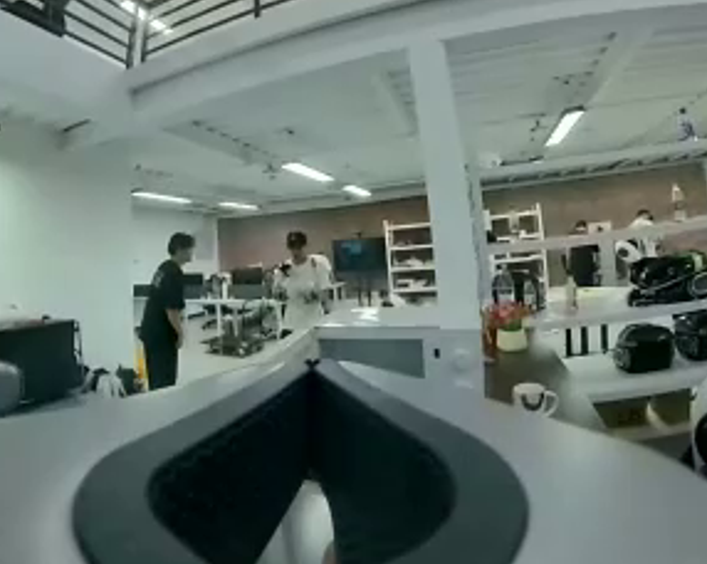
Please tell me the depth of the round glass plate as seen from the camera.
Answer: I can't spot any round glass plate.
